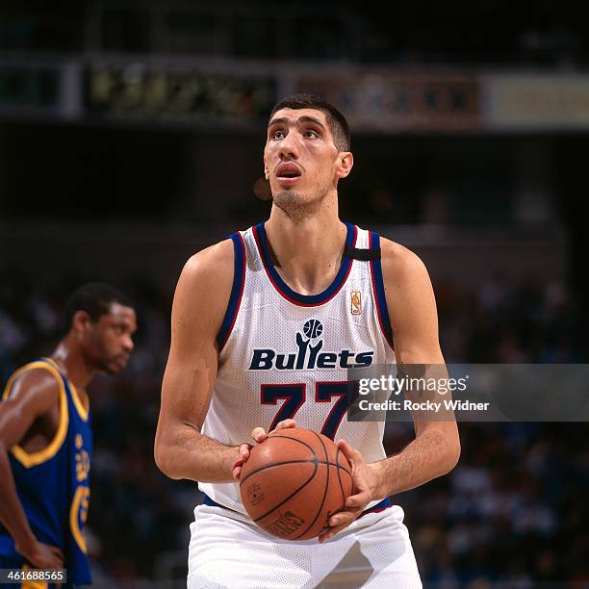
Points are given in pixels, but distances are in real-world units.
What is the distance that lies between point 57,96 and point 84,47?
1.41m

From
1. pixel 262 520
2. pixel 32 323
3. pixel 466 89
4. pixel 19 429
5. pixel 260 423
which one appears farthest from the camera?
pixel 466 89

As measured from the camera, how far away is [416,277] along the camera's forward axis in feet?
21.9

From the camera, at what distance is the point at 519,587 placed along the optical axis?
15333 millimetres

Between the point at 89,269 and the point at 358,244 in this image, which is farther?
the point at 89,269

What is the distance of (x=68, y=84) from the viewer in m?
23.0

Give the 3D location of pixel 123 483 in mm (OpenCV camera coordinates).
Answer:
(-1429, 1582, 17211)

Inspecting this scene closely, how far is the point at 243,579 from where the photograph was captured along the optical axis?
6251 millimetres

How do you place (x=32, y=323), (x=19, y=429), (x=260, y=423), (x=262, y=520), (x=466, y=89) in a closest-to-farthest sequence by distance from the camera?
(x=262, y=520) → (x=260, y=423) → (x=19, y=429) → (x=32, y=323) → (x=466, y=89)

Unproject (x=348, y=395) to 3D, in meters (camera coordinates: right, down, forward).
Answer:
(0.18, 0.33, 6.67)

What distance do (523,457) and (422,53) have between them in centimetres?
821

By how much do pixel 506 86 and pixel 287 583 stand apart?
1822 centimetres

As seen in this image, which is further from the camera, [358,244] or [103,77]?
[103,77]

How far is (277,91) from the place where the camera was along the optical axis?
76.8 ft

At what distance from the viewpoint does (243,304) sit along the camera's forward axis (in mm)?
6602

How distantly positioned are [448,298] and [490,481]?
5.34 metres

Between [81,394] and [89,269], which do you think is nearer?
[81,394]

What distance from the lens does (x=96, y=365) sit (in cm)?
897

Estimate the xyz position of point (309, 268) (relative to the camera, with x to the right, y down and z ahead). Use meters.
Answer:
(0.05, -0.09, 6.79)

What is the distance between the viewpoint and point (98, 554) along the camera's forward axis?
633 inches

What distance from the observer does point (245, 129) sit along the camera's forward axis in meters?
24.4

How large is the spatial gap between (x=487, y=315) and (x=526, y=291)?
141 centimetres

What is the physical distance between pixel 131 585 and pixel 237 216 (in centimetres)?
1072
